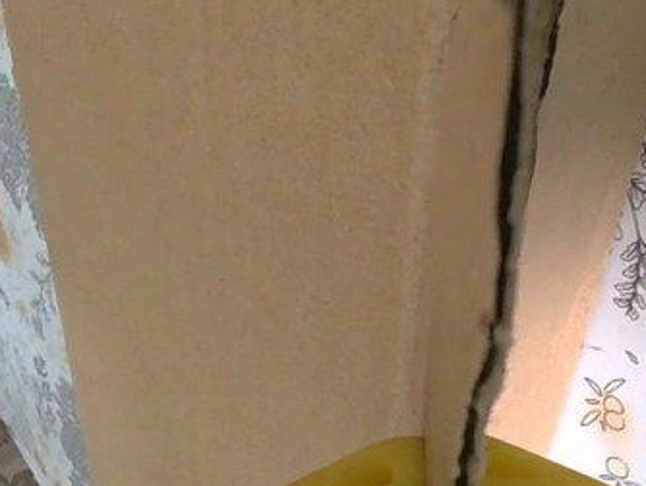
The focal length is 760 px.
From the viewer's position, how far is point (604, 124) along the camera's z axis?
0.379 feet

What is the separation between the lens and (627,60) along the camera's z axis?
11.1 centimetres

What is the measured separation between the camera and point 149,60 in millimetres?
142

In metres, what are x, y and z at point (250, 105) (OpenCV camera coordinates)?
(-0.011, -0.022, 0.121)

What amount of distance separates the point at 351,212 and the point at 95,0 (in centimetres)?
7.6

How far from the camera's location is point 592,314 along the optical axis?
15.8cm

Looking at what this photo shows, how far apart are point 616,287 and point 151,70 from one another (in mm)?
101

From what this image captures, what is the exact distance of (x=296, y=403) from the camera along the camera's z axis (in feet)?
0.484

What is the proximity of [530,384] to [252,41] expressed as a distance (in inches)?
3.38

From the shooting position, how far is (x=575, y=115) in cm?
10.5

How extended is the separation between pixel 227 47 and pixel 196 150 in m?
0.026

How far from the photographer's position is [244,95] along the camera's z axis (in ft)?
0.397

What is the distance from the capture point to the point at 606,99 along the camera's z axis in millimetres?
111

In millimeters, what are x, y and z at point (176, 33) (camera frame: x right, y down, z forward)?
(-25, -36, 130)

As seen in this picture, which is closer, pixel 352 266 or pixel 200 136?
pixel 352 266

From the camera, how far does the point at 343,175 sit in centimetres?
10.8

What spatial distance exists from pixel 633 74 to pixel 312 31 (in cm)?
5.3

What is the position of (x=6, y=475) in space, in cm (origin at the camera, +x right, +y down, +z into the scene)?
(-29.4, 21.7, 76.9)

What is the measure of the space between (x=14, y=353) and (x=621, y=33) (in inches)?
22.09
